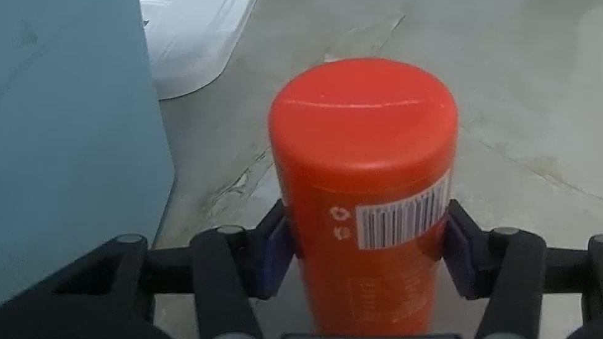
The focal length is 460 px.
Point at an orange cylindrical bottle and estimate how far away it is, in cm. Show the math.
Location: (362, 136)
Opposite edges: (282, 197), (449, 197)
Apparent size = 449 - 282 = 167 px
Real size ~ 3.9 cm
Distance = focal length * real size / apparent size = 460 * 3.9 / 167 = 10.7 cm
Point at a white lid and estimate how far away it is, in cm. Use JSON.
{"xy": [194, 16], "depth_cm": 40.2}
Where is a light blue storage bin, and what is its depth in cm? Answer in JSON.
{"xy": [22, 134], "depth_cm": 10.5}
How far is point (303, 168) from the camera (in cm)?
9.6
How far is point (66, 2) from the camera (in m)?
0.125
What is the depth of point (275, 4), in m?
0.454
